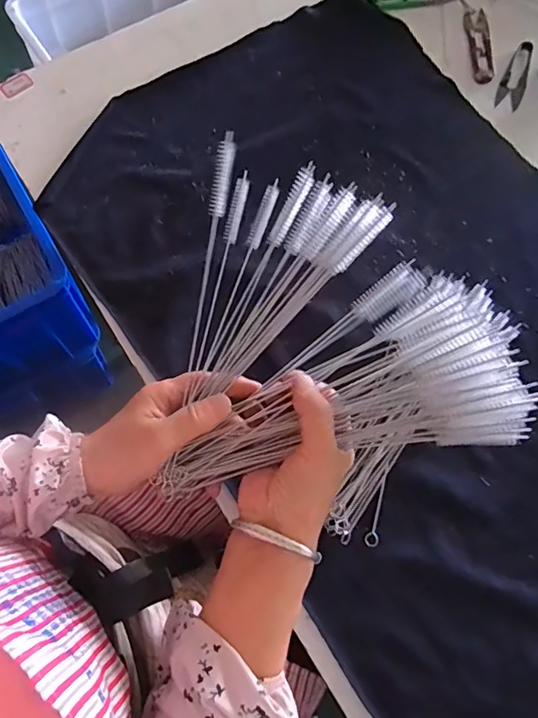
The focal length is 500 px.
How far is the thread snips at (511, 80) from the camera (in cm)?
57.6
